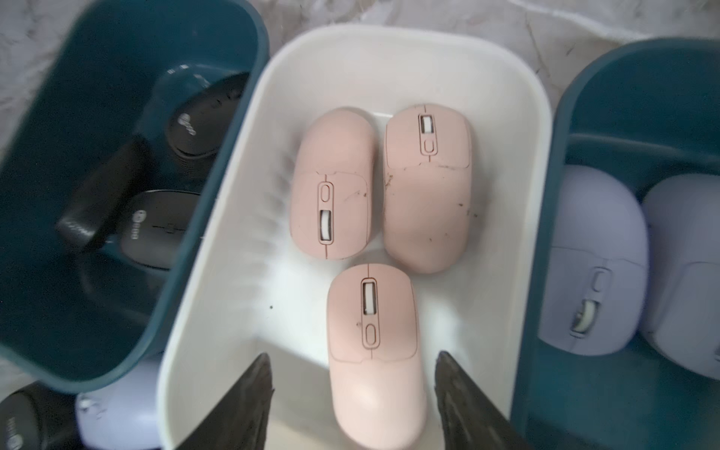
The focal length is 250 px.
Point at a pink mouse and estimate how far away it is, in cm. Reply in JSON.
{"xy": [373, 336], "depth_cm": 14.3}
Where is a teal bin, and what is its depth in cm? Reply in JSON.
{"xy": [88, 310], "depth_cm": 19.7}
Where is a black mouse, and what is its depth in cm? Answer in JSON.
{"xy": [156, 216], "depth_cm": 18.4}
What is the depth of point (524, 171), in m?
0.13
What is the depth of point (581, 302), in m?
0.14
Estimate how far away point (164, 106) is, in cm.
23.6
